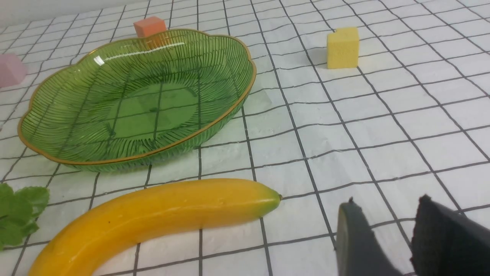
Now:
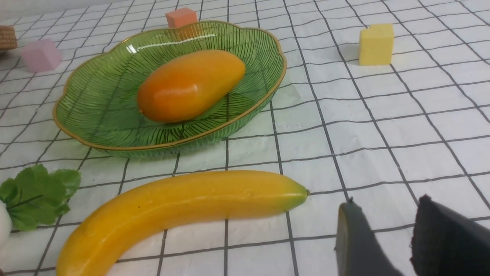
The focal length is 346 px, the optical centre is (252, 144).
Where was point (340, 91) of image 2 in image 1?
[309, 94]
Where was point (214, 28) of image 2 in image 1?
[184, 37]
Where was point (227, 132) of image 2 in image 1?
[199, 140]
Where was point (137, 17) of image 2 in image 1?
[105, 27]
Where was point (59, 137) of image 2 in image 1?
[25, 154]
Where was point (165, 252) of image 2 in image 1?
[139, 266]
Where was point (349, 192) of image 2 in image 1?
[321, 194]
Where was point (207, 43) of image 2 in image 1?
[177, 51]
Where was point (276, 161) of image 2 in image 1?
[249, 167]
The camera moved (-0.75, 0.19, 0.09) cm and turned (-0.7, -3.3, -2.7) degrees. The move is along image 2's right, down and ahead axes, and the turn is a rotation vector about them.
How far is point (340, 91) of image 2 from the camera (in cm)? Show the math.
Same point in image 1: (309, 94)
Lens distortion: small
Without the rotation = (309, 94) rotated by (0.7, 3.3, 2.7) degrees = (332, 92)
Shift in x = 332 - 340 = -8 px, too small to triangulate
Depth by eye ~ 38.1 cm
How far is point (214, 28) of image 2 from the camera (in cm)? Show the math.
Same point in image 1: (184, 37)
Lens distortion: small
Without the rotation = (184, 37) rotated by (0.7, 3.3, 2.7) degrees = (209, 31)
Shift in x = 209 - 214 = -5 px, too small to triangulate
Depth by eye ~ 45.8 cm
